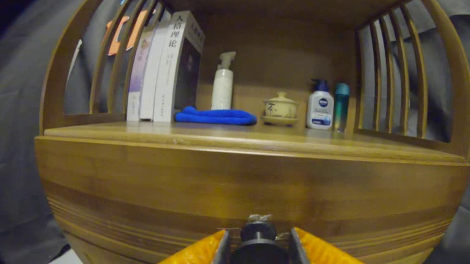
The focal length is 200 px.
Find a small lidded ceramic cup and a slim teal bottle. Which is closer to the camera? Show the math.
Small lidded ceramic cup: at (280, 108), depth ≈ 39.1 cm
Slim teal bottle: at (341, 106), depth ≈ 45.1 cm
Compare the depths: 39.1 < 45.1
Closer: small lidded ceramic cup
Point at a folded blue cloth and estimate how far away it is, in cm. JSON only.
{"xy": [215, 116], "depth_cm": 32.7}
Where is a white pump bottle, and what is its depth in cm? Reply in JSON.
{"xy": [223, 82], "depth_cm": 40.0}
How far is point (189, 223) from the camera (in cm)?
13.7
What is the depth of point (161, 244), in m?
0.14
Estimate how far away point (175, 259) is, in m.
0.09
